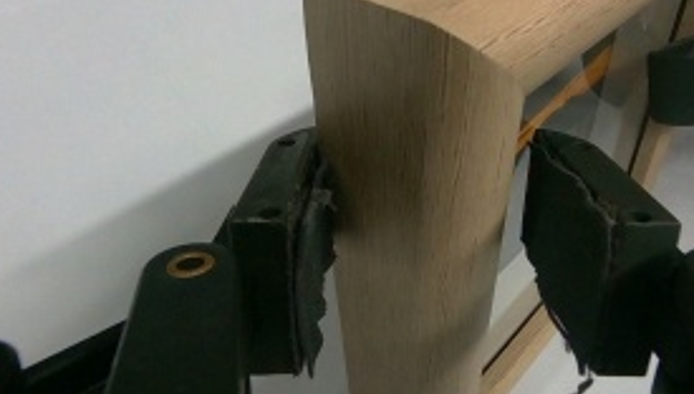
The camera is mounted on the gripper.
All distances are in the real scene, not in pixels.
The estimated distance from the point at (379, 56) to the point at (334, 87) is 0.5 inches.
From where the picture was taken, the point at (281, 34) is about 8.9 inches away.
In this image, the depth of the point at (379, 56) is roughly 2.7 inches.
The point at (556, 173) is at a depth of 3.2 inches.
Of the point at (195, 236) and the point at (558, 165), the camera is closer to the point at (558, 165).
